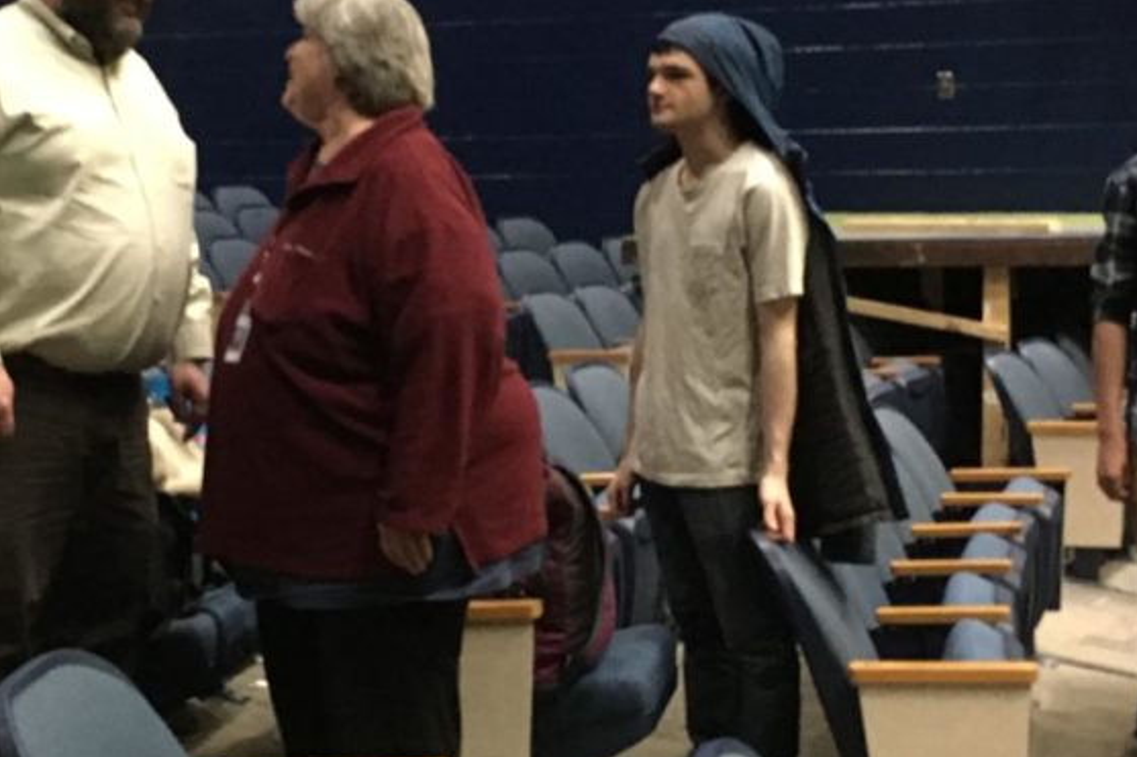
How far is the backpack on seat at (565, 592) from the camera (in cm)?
260.7
